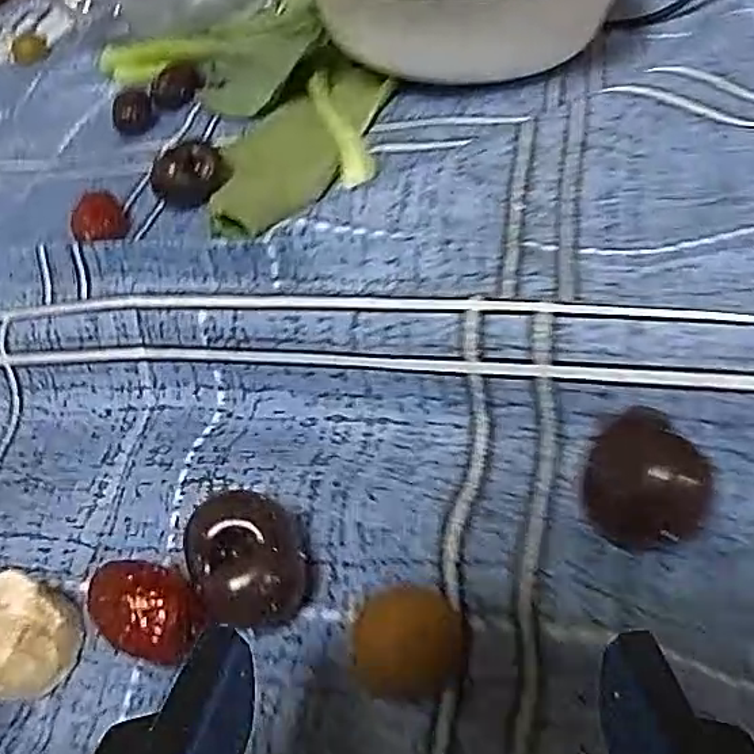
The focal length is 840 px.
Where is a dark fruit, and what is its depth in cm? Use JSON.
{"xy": [648, 482], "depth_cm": 15.7}
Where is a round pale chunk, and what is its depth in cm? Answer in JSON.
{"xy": [15, 635], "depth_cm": 16.3}
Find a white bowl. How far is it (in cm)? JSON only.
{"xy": [407, 29], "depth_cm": 26.6}
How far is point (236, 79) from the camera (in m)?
0.33
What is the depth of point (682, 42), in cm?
29.9
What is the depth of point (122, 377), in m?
0.22
